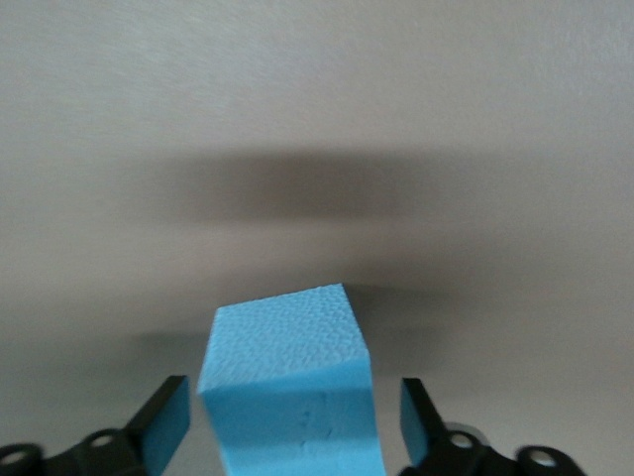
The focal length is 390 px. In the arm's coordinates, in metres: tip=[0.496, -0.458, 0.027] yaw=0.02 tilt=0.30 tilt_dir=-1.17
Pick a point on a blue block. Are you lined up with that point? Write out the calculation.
Blue block: at (292, 382)
Spot straight below the gripper: (296, 387)
Gap right in the picture ≈ -0.002 m
Gap up in the picture ≈ 0.028 m
Picture right, in the arm's axes = (cos(yaw), sin(yaw)) = (cos(0.02), sin(0.02)) = (1.000, 0.020)
Picture up, in the arm's axes = (-sin(yaw), cos(yaw)) = (-0.020, 1.000)
Move = gap right × picture right + gap up × picture up = -0.002 × (1.000, 0.020) + 0.028 × (-0.020, 1.000) = (-0.003, 0.028) m
Target = tip + move = (0.496, -0.458) + (-0.003, 0.028) = (0.493, -0.430) m
Length of the move = √((-0.003)² + 0.028²) = 0.028 m
Lined up (within 0.02 m)? 0.028 ≥ 0.02, so no
